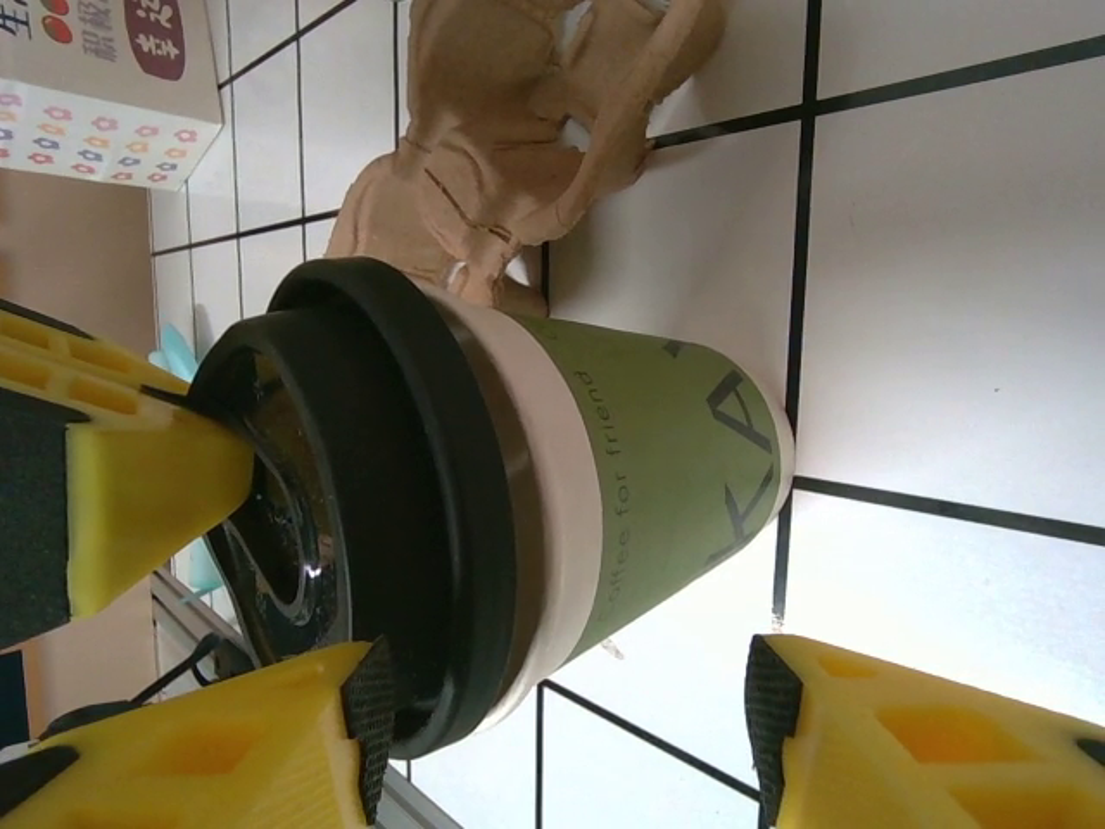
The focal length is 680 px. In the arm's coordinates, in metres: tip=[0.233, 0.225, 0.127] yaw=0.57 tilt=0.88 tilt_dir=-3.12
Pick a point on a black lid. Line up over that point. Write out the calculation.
Black lid: at (373, 527)
Spot straight below the gripper: (892, 533)
Error right in the picture ≈ -0.018 m
Error up in the picture ≈ 0.021 m
Picture right, in the arm's axes = (cos(yaw), sin(yaw)) = (cos(0.57), sin(0.57)) = (0.842, 0.540)
Picture up, in the arm's axes = (-sin(yaw), cos(yaw)) = (-0.540, 0.842)
Move = error right · picture right + error up · picture up = -0.018 · (0.842, 0.540) + 0.021 · (-0.540, 0.842) = (-0.026, 0.008) m
Goal = tip + move = (0.233, 0.225) + (-0.026, 0.008) = (0.207, 0.233) m
Distance to move = √((-0.026)² + 0.008²) = 0.027 m
Lined up before moving (within 0.02 m)? 0.027 ≥ 0.02, so no
